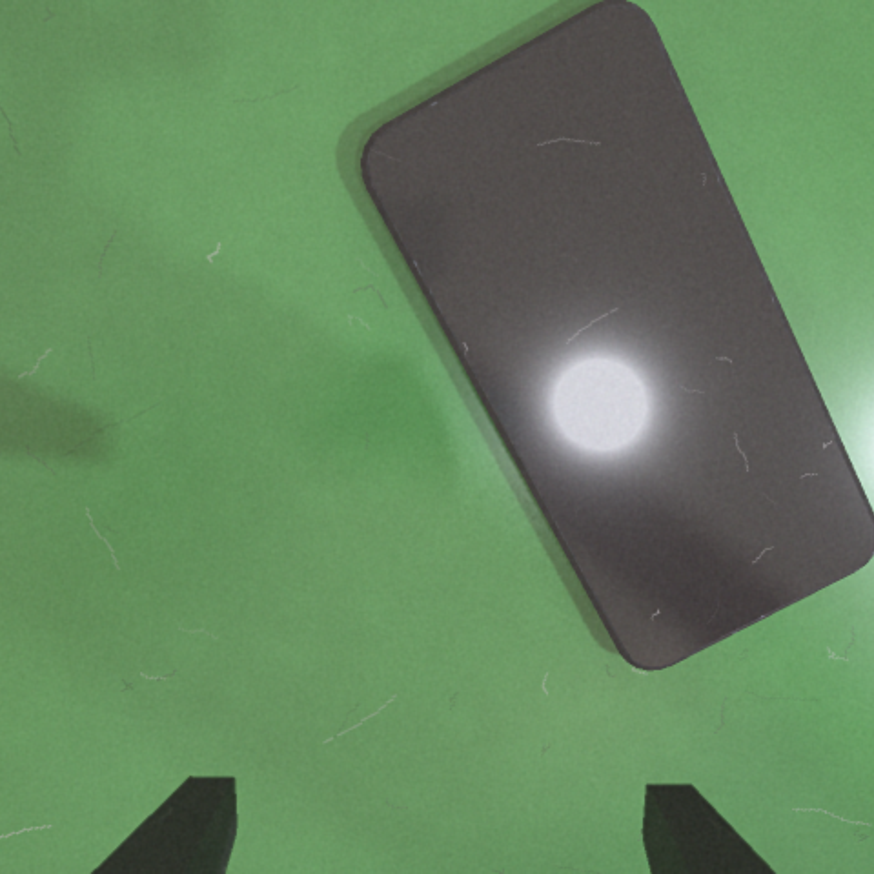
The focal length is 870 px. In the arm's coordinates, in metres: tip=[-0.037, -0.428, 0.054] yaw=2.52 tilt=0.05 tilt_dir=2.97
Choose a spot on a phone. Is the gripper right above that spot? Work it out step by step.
Phone: at (623, 334)
Spot straight below the gripper: (426, 547)
Gap right in the picture ≈ 0.046 m
Gap up in the picture ≈ 0.056 m
Picture right, in the arm's axes = (cos(yaw), sin(yaw)) = (cos(2.52), sin(2.52)) = (-0.813, 0.582)
Picture up, in the arm's axes = (-sin(yaw), cos(yaw)) = (-0.582, -0.813)
Move = gap right × picture right + gap up × picture up = 0.046 × (-0.813, 0.582) + 0.056 × (-0.582, -0.813) = (-0.070, -0.019) m
Target = tip + move = (-0.037, -0.428) + (-0.070, -0.019) = (-0.107, -0.447) m
Distance to move = √((-0.070)² + (-0.019)²) = 0.073 m
Lined up (within 0.02 m)? 0.073 ≥ 0.02, so no
